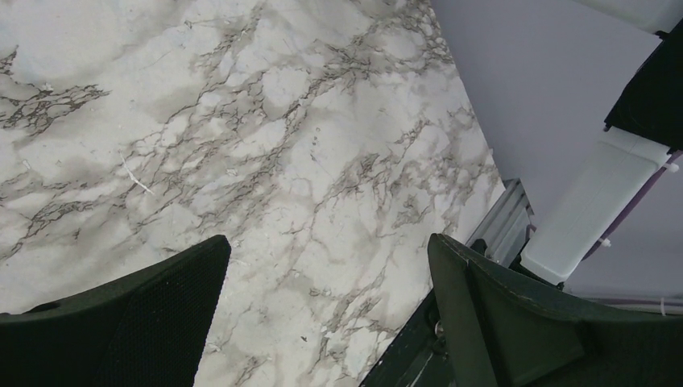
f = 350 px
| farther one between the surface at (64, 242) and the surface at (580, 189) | surface at (580, 189) |
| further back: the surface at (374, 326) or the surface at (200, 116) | surface at (374, 326) |
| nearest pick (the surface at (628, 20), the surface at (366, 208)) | surface at (628, 20) |
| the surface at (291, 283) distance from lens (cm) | 35.9 |
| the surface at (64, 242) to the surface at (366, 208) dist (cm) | 30.2 |
